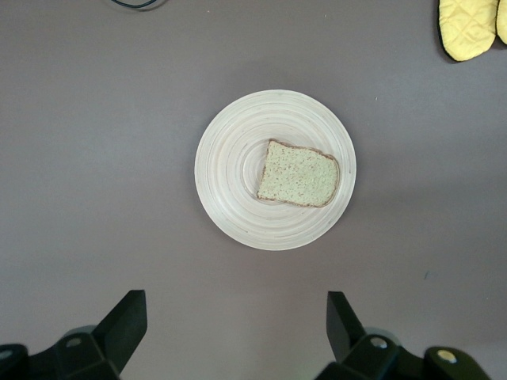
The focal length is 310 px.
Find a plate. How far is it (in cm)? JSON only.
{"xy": [287, 116], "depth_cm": 57.0}
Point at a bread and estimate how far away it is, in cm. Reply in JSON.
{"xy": [299, 176], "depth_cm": 57.9}
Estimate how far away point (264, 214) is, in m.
0.610
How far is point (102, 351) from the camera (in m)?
0.113
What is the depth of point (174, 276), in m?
0.658
